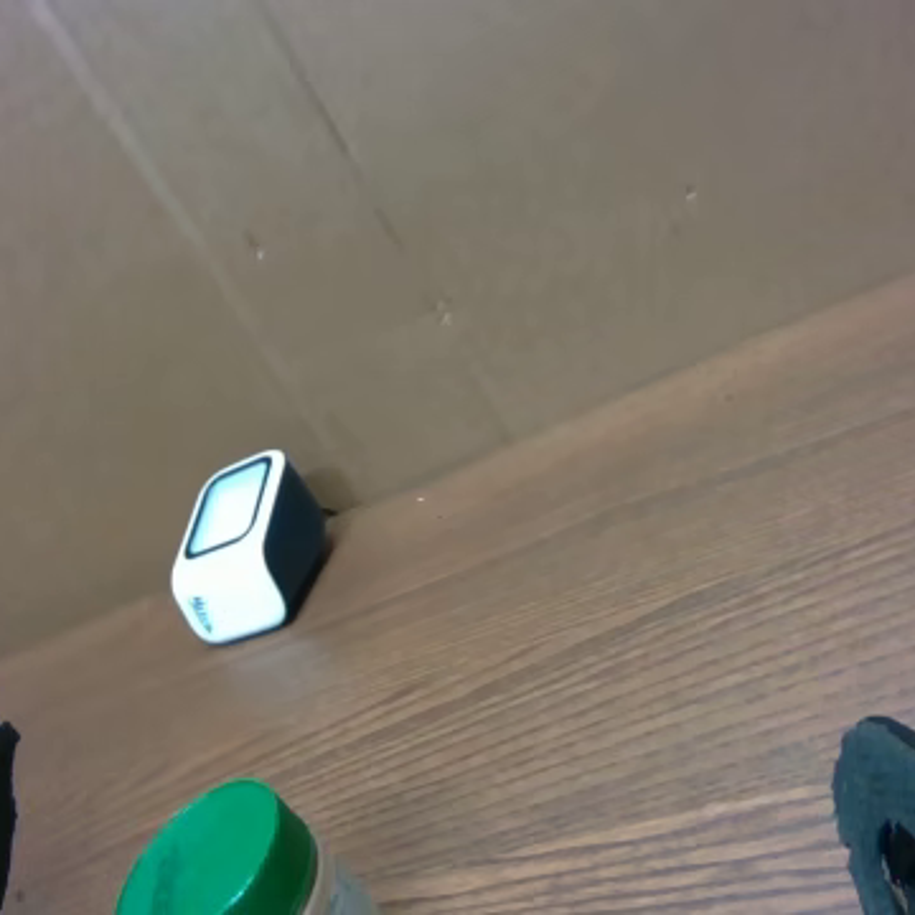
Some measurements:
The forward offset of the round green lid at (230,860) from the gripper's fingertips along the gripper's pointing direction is 12 cm.
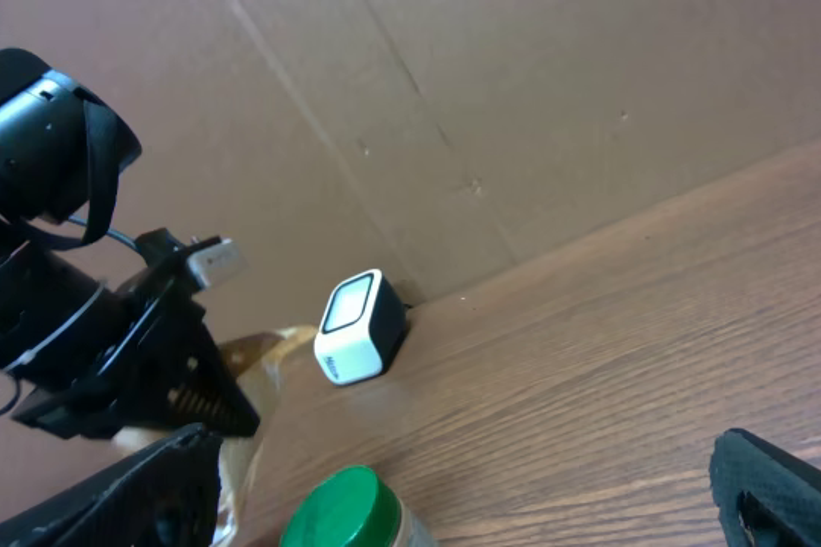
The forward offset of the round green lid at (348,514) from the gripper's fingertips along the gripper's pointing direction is 12 cm.
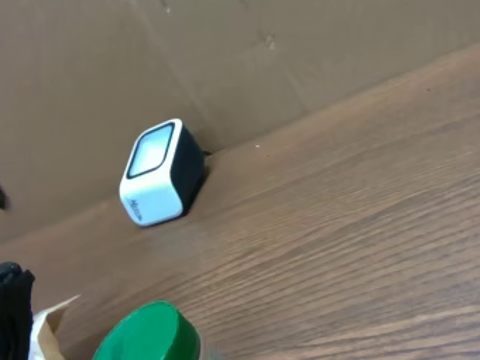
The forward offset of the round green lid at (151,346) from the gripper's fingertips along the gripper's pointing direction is 12 cm.
